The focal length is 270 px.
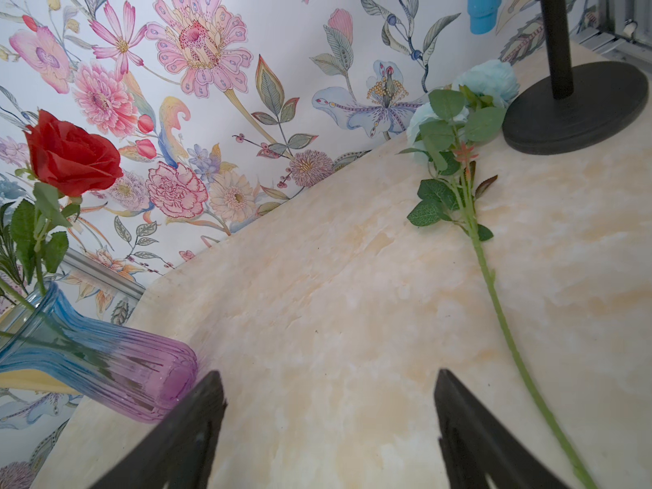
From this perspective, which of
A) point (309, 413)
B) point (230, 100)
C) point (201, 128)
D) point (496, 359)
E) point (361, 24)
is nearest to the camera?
point (496, 359)

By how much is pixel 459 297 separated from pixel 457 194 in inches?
4.01

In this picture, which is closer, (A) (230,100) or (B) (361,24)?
(B) (361,24)

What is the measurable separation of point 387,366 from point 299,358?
0.376 feet

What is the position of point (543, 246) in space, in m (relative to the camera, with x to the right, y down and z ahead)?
(0.182, 0.001, 0.227)

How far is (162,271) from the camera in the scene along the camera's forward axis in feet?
2.656

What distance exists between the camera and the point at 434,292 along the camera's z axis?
265mm

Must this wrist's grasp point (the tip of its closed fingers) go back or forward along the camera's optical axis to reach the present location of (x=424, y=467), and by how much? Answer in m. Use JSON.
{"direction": "forward", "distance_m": 0.102}

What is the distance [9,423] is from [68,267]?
13.51 inches

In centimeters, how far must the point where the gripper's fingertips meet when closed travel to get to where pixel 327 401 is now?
20.1

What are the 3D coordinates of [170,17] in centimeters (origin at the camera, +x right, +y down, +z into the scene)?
(-22.2, -30.3, 38.1)

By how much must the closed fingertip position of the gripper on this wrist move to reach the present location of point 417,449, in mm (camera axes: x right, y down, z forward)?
(67, 93, 110)

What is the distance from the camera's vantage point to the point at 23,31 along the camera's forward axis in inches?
16.02

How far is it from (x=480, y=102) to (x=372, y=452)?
0.348 m

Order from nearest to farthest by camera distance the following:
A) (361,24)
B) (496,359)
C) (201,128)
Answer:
(496,359) → (361,24) → (201,128)

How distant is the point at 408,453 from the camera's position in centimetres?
20.9

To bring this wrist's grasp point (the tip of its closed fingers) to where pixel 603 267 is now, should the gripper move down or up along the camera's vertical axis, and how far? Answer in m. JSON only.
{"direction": "up", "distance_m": 0.032}

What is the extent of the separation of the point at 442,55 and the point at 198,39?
362mm

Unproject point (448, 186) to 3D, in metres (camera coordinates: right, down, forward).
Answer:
(0.133, -0.060, 0.294)

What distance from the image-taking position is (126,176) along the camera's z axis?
1.906 feet

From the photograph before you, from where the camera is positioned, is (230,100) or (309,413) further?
(230,100)

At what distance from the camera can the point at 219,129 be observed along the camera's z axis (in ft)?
1.618

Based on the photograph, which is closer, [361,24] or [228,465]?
[228,465]

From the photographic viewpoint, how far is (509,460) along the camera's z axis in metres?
0.062

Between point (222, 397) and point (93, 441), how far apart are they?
66.5 cm

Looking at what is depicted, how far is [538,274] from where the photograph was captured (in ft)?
0.715

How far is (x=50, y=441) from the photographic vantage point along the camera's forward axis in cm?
67.3
